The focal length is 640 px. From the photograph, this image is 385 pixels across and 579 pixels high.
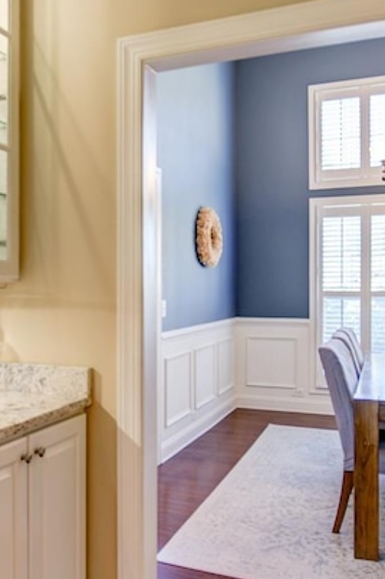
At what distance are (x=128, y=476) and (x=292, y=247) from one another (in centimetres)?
514

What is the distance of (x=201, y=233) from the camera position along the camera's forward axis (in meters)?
5.99

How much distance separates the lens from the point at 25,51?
8.04ft

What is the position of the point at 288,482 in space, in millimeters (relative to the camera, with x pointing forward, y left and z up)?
(4489, -616, -1299)

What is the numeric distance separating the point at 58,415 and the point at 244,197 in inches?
218

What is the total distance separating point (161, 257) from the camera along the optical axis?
5.01 m

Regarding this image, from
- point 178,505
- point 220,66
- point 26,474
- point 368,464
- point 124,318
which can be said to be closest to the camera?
point 26,474

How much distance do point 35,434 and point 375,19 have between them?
166 centimetres

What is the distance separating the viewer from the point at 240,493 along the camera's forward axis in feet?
13.8

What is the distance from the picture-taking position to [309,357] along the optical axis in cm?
692

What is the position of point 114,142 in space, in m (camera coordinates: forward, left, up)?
(2.32, 0.29, 0.54)

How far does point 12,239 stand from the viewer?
2382 millimetres

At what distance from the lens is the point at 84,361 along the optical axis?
238cm

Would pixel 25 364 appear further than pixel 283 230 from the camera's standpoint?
No

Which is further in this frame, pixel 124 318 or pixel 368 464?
pixel 368 464

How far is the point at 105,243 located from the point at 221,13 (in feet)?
2.91

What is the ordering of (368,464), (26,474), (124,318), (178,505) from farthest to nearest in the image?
(178,505) → (368,464) → (124,318) → (26,474)

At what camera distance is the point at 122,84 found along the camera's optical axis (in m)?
2.30

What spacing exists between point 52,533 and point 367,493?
1.73 m

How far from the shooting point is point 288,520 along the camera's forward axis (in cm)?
379

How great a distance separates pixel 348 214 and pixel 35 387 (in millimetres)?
5192

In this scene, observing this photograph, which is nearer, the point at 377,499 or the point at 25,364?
the point at 25,364

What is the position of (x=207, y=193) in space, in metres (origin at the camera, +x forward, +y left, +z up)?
(6.38, -0.12, 0.95)
